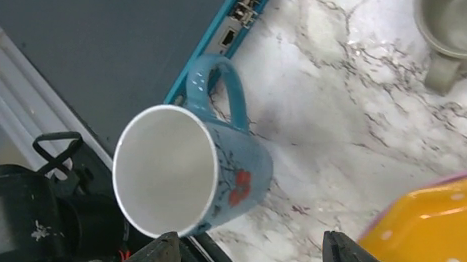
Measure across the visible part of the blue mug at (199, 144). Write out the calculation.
True span ≈ 10.5 cm
Endpoints: (113, 179), (248, 125)
Apparent span = √((248 - 113)² + (179 - 125)²) = 145 px
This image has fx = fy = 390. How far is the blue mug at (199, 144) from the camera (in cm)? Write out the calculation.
Depth = focal length × true span / apparent span = 390 × 10.5 / 145 = 28.2 cm
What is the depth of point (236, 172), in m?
0.238
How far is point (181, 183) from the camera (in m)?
0.294
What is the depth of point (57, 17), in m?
0.366
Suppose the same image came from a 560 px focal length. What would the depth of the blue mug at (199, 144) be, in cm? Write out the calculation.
Depth = focal length × true span / apparent span = 560 × 10.5 / 145 = 40.6 cm
